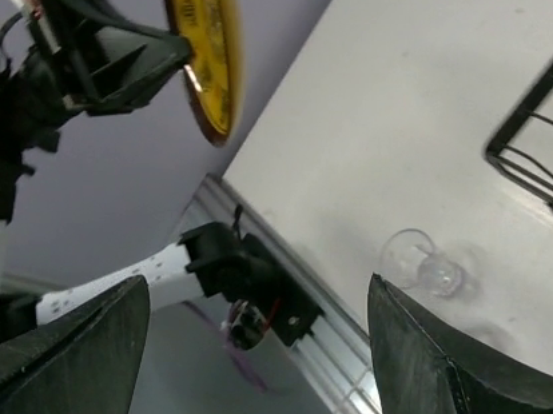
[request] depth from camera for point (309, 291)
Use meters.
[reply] 0.690 m
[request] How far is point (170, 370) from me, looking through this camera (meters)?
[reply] 0.855 m
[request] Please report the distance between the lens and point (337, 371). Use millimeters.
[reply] 622 mm
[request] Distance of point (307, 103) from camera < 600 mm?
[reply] nope
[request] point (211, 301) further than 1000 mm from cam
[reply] nope
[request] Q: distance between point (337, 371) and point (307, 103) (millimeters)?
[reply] 419 mm
